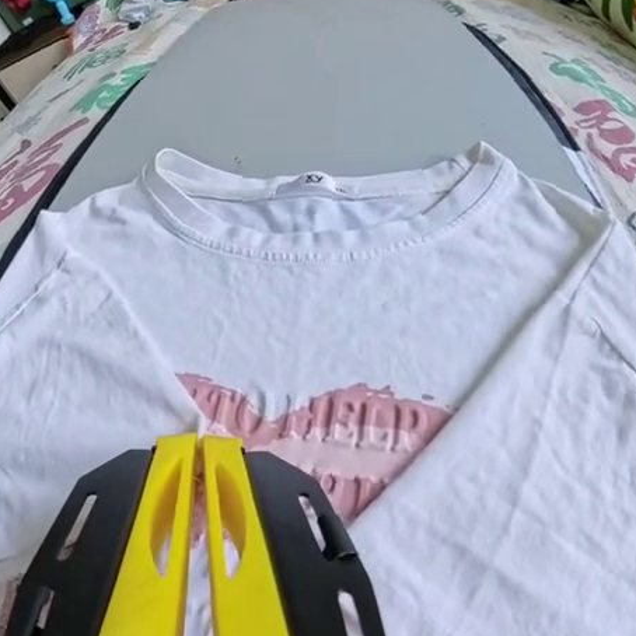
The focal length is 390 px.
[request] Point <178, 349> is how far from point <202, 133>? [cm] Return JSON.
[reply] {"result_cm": 44.8}
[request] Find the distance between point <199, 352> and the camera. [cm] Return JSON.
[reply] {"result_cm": 37.4}
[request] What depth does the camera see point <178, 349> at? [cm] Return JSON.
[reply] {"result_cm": 37.8}
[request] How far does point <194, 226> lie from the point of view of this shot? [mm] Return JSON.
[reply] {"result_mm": 477}
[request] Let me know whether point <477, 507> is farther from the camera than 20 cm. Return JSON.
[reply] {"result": true}
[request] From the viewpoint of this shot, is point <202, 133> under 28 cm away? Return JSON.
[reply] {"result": false}
